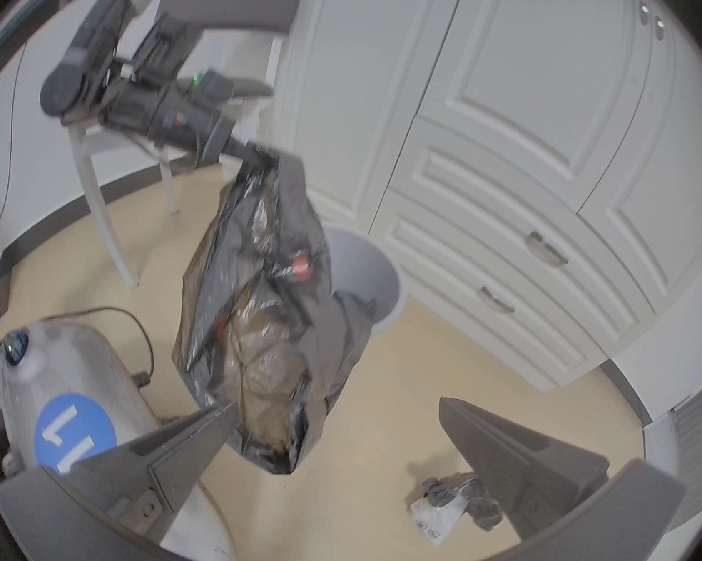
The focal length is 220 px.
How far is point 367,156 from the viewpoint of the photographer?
0.51 meters

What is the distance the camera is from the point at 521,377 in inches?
22.17

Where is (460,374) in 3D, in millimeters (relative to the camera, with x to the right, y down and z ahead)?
(300, 248, 519)

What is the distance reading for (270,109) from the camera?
56.3cm

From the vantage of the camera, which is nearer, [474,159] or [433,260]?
[474,159]

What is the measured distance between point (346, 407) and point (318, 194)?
0.60 m

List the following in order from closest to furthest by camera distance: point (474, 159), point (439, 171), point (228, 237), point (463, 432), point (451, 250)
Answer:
point (463, 432) → point (228, 237) → point (474, 159) → point (439, 171) → point (451, 250)

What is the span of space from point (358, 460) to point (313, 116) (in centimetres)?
82.2

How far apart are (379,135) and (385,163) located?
7.0 centimetres

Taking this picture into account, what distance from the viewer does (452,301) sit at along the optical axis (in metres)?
0.59

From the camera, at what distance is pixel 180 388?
306 mm

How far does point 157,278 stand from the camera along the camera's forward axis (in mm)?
444

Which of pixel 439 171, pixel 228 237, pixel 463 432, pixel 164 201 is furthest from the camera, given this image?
pixel 164 201

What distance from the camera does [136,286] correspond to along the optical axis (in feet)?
1.31

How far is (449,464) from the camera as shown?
348 mm

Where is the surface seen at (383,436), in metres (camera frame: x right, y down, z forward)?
(0.070, 0.308, 0.366)

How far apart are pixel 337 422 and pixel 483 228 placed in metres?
0.52

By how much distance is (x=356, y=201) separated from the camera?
0.60 metres

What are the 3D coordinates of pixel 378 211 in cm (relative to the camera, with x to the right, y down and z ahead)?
(7.6, -18.8, 58.0)

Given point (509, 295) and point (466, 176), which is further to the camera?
point (509, 295)

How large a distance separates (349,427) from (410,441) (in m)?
0.14

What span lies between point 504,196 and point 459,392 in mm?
472

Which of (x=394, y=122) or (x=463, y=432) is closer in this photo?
(x=463, y=432)
